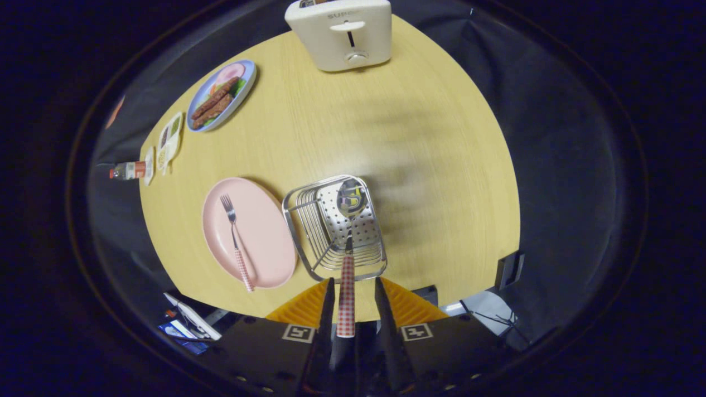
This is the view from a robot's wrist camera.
What's the depth of the spot at (383,138) in this frame? Reply in plain English. Answer: The estimated depth of the spot at (383,138) from the camera is 0.231 metres.
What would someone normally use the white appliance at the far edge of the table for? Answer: Toasting bread
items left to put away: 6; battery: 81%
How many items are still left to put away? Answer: 6 items
Distance of the pink plate near (265,221) from the lens? Reply in plain English. Answer: In this image, the depth of the pink plate near (265,221) is roughly 0.251 metres.
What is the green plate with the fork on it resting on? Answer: The plate is pink; it's on the table.
What's the distance from my viewpoint to the blue plate near (246,90)? Reply in plain English. Answer: The blue plate near (246,90) sits 0.219 metres from the camera.
Please tell me the depth of the wooden table near (432,165) as seen from the camera. Reply in plain English. Answer: The range from the camera to the wooden table near (432,165) is 0.229 metres.
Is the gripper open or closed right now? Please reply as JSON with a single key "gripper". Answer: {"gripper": "open"}
